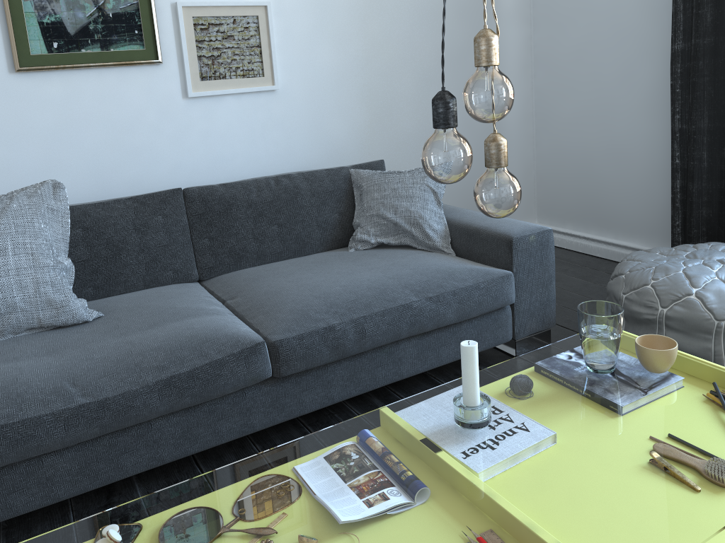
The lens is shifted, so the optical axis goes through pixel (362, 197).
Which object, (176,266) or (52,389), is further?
(176,266)

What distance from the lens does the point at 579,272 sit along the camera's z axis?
3.30m

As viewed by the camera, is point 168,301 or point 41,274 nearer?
point 41,274

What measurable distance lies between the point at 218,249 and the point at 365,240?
60 centimetres

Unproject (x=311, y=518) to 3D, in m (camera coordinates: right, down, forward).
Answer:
(-0.87, 5.45, 10.57)

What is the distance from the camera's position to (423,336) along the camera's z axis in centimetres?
213

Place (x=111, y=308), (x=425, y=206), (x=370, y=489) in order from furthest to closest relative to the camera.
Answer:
(x=370, y=489) > (x=425, y=206) > (x=111, y=308)

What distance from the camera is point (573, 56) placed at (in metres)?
3.49

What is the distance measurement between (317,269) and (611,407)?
963cm

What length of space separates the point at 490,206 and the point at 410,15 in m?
2.53

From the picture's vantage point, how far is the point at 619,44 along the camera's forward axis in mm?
3227

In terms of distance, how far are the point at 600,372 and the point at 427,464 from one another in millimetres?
10439

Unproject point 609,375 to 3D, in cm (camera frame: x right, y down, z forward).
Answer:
(422, 305, 1062)

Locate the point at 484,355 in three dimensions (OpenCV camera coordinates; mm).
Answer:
(475, 616, 2425)

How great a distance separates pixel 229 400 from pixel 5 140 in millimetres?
1444

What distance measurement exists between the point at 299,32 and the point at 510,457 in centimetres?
962

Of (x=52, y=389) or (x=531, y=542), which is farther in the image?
(x=531, y=542)

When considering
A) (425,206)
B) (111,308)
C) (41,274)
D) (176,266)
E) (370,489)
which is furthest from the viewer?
(370,489)

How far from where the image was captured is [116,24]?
2582mm

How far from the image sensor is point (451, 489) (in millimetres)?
10556

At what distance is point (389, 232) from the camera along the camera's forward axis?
8.58 ft

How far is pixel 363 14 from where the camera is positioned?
10.3 ft

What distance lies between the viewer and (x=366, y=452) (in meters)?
11.2
